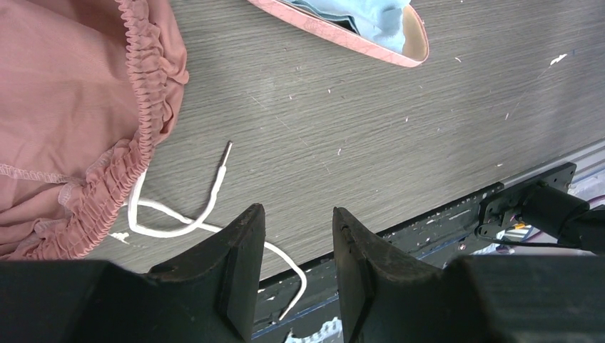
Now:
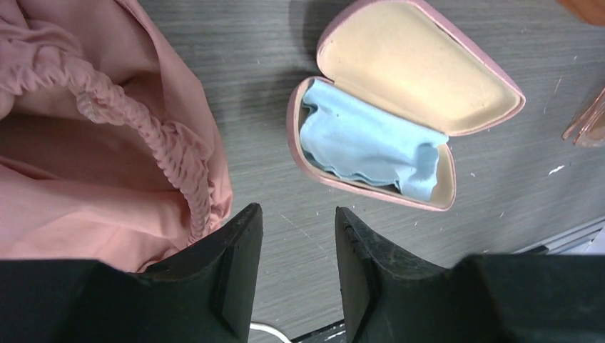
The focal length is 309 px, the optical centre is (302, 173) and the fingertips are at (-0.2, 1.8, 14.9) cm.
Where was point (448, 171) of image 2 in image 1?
[417, 30]
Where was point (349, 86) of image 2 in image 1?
out of view
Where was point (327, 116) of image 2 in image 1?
out of view
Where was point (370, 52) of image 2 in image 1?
out of view
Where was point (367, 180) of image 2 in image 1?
[314, 9]
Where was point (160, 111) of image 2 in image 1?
out of view
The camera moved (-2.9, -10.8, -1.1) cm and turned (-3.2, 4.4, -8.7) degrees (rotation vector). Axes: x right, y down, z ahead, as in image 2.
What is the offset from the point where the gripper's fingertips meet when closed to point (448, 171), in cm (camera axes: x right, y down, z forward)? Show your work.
Same point in image 1: (417, 30)
Lens distortion: small
Corrected for the turn = (417, 30) rotated by (3.2, -4.4, 8.7) degrees = (415, 30)
Shift in y = 30 - 171 = -141 px
Pixels from centre = 30 - 173 = -143 px
Depth = (focal length * move down - pixels from centre * move ahead) / shift = (309 * (-10.8) - (-143) * (-1.1)) / (-141) = (-3337.2 - 157.3) / (-141) = -3494.5 / (-141) = 24.8 cm
Right of the camera = (x - centre x) * depth / focal length = (448 - 302) * 24.8 / 309 = 11.7 cm
Down from the camera = (y - centre y) * depth / focal length = (171 - 173) * 24.8 / 309 = -0.2 cm
Offset = (right, down, depth) - fingertips = (11.7, -0.2, 24.8) - (-0.2, 1.8, 14.9) = (11.9, -2.0, 9.9) cm
Between the fingers? no
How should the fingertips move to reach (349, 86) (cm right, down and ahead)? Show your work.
Same point in image 1: out of view, so can't triangulate
Depth by eye ≈ 18.6 cm
Right of the camera = (x - centre x) * depth / focal length = (349 - 302) * 18.6 / 309 = 2.8 cm
Down from the camera = (y - centre y) * depth / focal length = (86 - 173) * 18.6 / 309 = -5.2 cm
Offset = (right, down, depth) - fingertips = (2.8, -5.2, 18.6) - (-0.2, 1.8, 14.9) = (3.0, -7.0, 3.7) cm
Between the fingers? no
